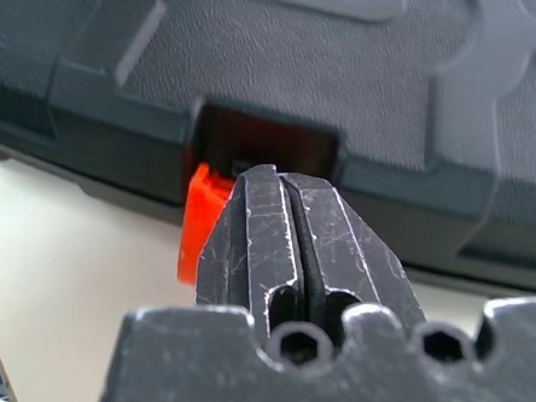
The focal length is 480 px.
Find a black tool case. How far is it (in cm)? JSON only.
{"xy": [440, 67], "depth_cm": 13.9}
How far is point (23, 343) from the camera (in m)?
0.152
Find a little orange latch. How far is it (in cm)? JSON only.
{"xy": [209, 191], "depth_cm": 12.9}
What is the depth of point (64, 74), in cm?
13.3
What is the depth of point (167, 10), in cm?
14.3
